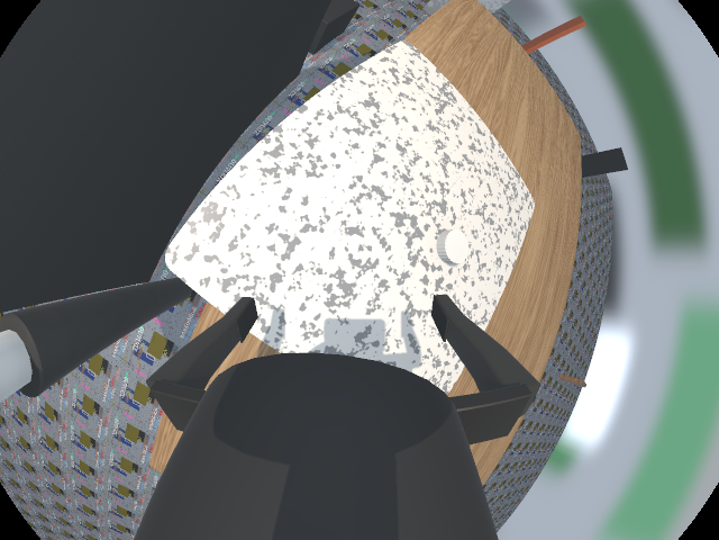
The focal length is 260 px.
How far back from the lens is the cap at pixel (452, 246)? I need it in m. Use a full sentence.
Relative to the camera, the cap at pixel (452, 246) sits at a depth of 0.274 m.
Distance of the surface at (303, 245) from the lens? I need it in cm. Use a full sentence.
The surface at (303, 245) sits 22.3 cm from the camera.
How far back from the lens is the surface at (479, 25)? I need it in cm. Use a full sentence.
The distance between the lens and the surface at (479, 25) is 35.3 cm.
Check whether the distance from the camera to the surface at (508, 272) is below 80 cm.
Yes
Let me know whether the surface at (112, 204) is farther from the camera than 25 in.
No
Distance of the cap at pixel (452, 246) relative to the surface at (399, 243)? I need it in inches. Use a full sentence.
The segment joining the surface at (399, 243) and the cap at pixel (452, 246) has a length of 2.5 in.
